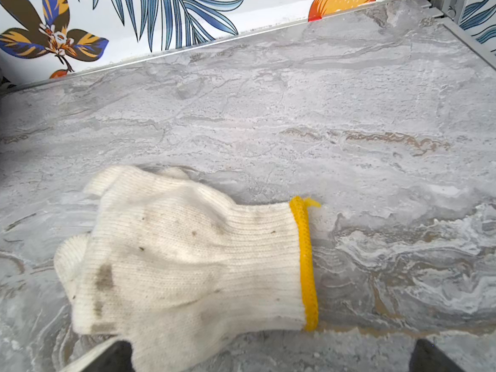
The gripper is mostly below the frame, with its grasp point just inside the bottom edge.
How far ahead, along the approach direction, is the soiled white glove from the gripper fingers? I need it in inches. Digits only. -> 2.4
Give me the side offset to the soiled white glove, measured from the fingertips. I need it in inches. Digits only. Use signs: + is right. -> -1.9
